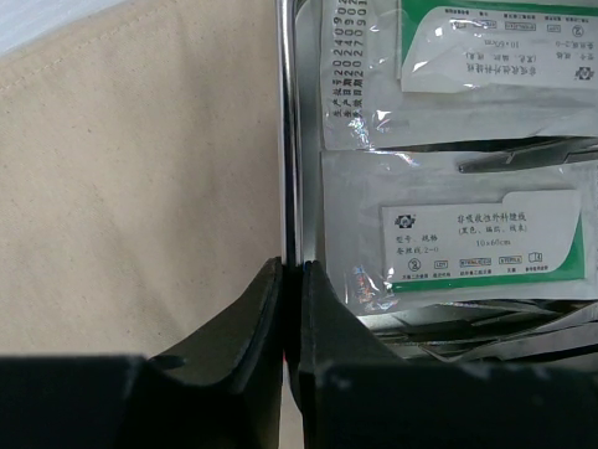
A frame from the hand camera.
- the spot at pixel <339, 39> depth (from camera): 15.7 cm
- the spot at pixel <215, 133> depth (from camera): 16.3 cm
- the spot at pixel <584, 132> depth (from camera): 17.2 cm
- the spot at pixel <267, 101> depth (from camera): 16.5 cm
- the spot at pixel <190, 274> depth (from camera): 16.9 cm
